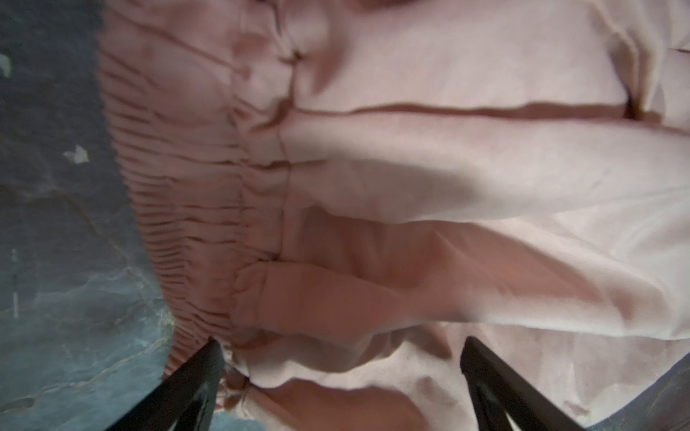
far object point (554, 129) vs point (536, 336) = point (536, 336)
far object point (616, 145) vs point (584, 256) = point (584, 256)
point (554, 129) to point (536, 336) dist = 10.2 cm
